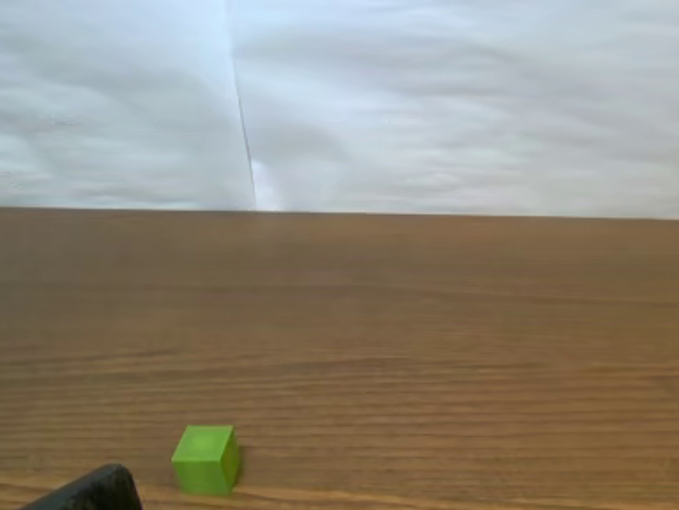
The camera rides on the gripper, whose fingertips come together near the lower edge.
sideways alignment to the green cube - left 4.6 in
the green cube forward distance from tips along the gripper's axis - 6.3 in
